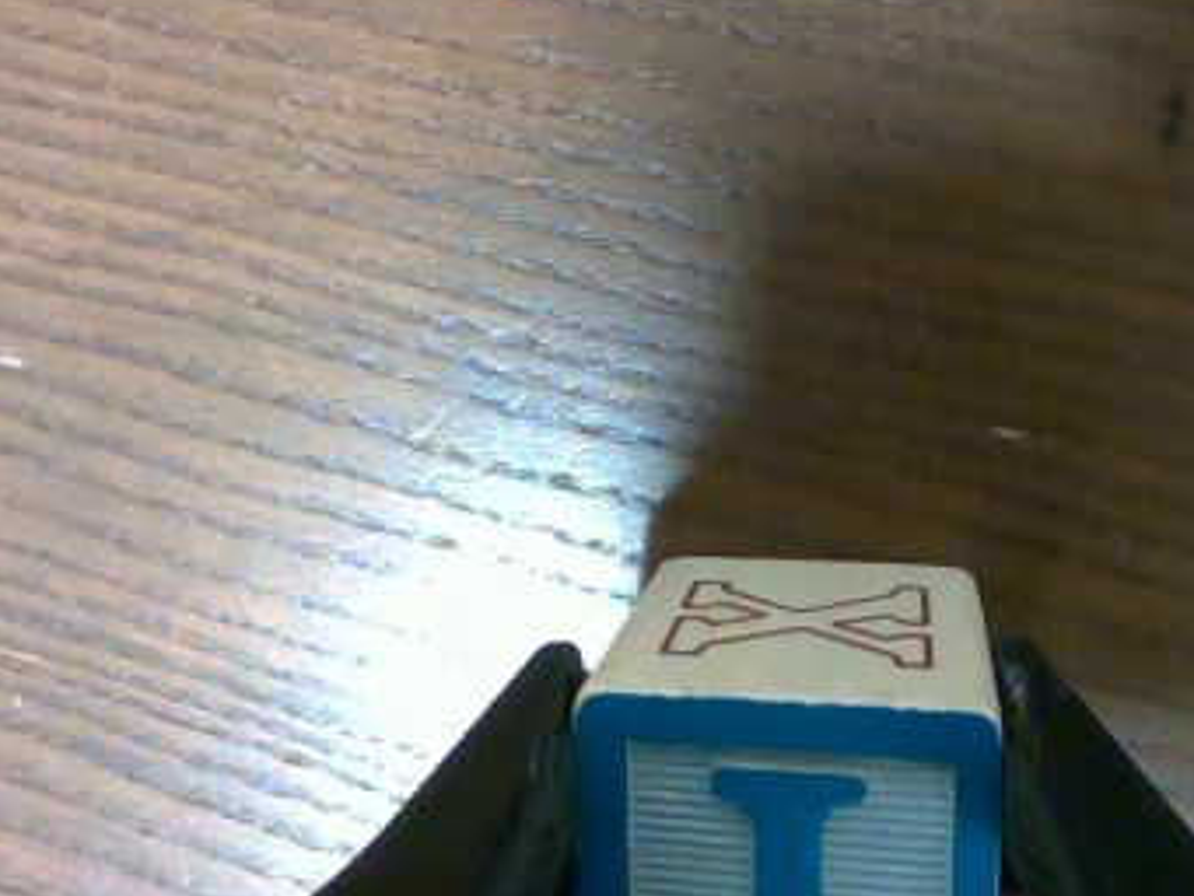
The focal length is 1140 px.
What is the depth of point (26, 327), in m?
0.116
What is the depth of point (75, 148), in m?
0.114
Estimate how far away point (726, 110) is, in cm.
10.5
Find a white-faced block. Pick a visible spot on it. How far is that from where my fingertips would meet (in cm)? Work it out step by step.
Where the fingertips would meet: pixel (764, 741), depth: about 9.5 cm
White-faced block: pixel (789, 715), depth: about 7.6 cm
Forward = object depth - fingertip depth = 7.6 - 9.5 = -1.9 cm
Right of the fingertips: about 0.2 cm
Down from the fingertips: about -0.9 cm
Distance = sqrt(forward^2 + right^2 + down^2) = sqrt((-1.9)^2 + 0.2^2 + (-0.9)^2) = 2.1 cm
